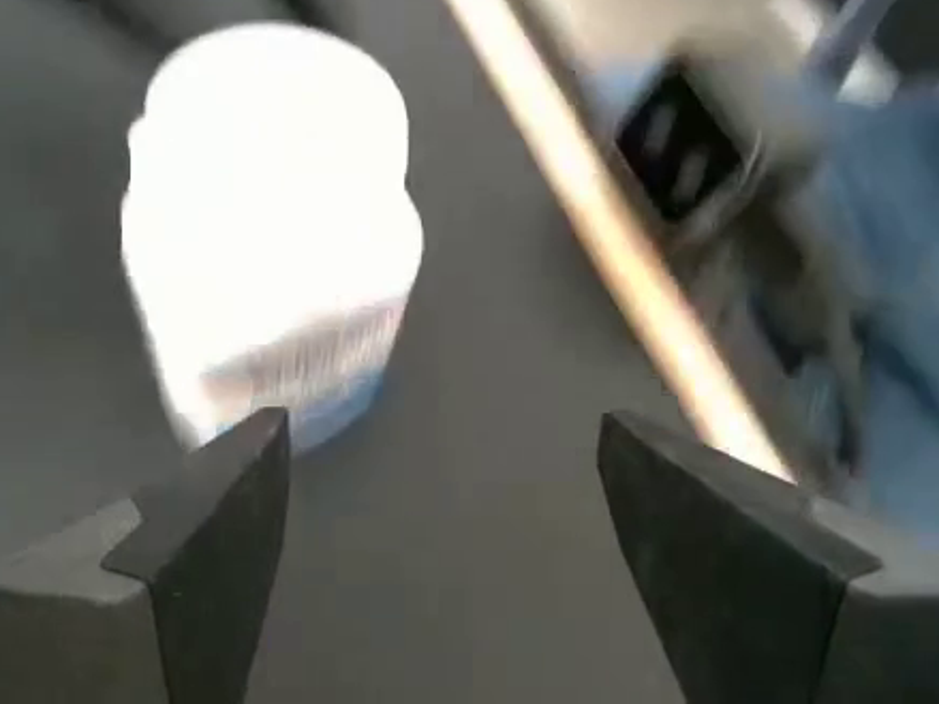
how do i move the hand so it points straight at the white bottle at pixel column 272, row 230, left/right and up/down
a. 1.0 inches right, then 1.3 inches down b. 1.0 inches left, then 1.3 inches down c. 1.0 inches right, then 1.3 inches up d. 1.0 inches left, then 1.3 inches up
d. 1.0 inches left, then 1.3 inches up
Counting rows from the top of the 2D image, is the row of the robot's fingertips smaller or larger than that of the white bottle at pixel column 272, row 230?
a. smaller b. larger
b. larger
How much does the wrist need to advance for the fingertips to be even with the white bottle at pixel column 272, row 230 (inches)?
0.5 inches
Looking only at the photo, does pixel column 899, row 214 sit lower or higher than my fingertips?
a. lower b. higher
b. higher
